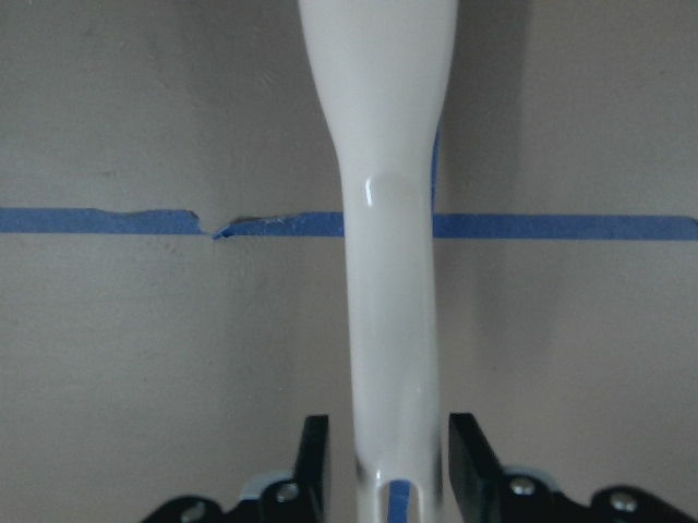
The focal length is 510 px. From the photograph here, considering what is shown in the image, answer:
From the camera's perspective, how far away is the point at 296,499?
0.109 m

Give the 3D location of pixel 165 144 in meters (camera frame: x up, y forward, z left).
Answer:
(0.042, 0.180, 0.066)

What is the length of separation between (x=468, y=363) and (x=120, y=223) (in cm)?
15.0

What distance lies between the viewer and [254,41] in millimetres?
166

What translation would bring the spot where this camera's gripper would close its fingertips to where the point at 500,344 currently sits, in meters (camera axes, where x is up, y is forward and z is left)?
(0.024, 0.050, -0.050)

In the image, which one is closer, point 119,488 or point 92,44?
point 92,44

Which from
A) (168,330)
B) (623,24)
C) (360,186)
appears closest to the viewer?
(360,186)

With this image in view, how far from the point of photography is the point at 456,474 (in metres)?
0.147

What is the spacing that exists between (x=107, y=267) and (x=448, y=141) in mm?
139

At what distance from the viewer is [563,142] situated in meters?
0.178

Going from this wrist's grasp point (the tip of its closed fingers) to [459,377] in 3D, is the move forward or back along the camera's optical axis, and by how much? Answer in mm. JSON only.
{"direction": "forward", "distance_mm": 57}

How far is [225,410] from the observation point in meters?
0.225

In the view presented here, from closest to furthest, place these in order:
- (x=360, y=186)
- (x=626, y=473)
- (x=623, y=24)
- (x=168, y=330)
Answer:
1. (x=360, y=186)
2. (x=623, y=24)
3. (x=168, y=330)
4. (x=626, y=473)

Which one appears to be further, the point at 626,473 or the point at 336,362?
the point at 626,473

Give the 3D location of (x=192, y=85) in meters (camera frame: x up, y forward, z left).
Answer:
(0.060, 0.172, 0.054)

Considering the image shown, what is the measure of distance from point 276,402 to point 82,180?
0.392 ft

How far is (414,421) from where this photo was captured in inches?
5.19

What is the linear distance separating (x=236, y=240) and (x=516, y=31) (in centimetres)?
12.2

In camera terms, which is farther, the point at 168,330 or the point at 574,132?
the point at 168,330

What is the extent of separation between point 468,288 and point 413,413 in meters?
0.080

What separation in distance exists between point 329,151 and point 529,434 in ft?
0.508

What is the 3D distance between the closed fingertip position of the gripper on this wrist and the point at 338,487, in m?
0.098

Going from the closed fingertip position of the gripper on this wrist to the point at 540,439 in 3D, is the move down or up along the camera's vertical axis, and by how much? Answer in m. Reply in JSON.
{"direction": "down", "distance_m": 0.023}

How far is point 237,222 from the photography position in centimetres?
19.1

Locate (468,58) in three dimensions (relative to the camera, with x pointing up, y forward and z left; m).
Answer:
(0.068, 0.167, -0.039)

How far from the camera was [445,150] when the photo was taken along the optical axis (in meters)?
0.179

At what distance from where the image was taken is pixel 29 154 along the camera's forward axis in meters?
0.181
